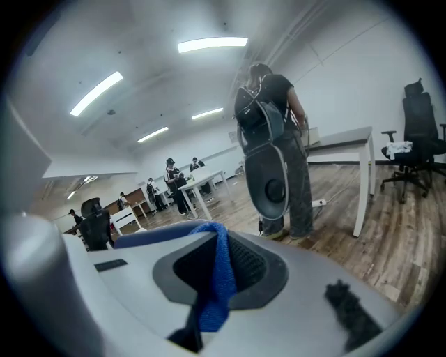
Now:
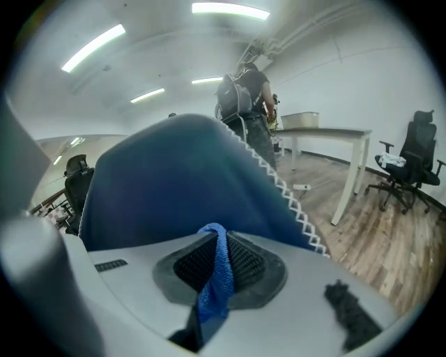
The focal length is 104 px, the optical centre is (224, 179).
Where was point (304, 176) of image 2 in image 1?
[316, 189]
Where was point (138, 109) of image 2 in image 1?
[145, 148]
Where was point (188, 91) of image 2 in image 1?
[189, 127]
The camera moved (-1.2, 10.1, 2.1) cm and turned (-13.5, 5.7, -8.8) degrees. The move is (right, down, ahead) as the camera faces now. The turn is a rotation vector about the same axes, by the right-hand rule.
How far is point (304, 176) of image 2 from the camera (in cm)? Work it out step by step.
Same point in image 1: (316, 189)
Lens distortion: too large to triangulate
Depth by eye ≈ 149.8 cm
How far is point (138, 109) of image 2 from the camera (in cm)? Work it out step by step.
Same point in image 1: (145, 148)
Lens distortion: too large to triangulate
Depth by eye ≈ 340.8 cm
